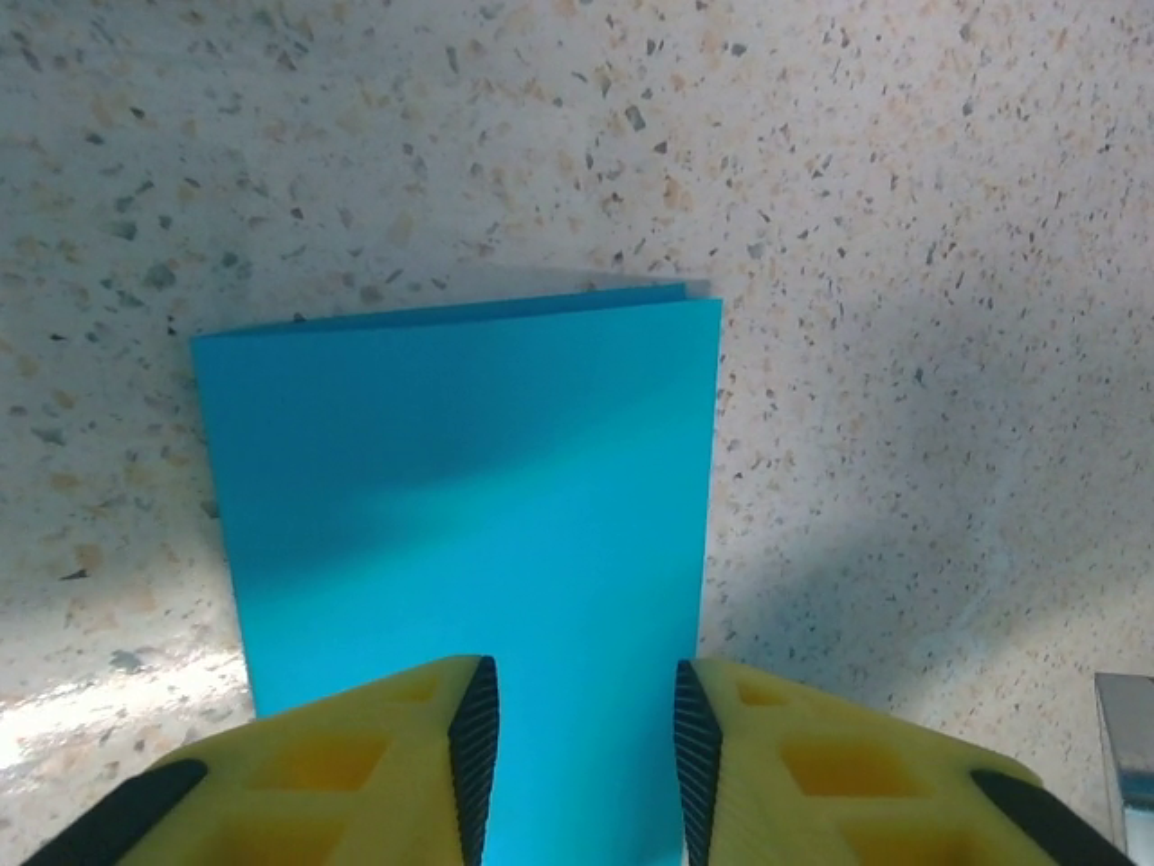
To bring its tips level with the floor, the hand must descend 46 mm.
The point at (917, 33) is 0 mm above the floor.
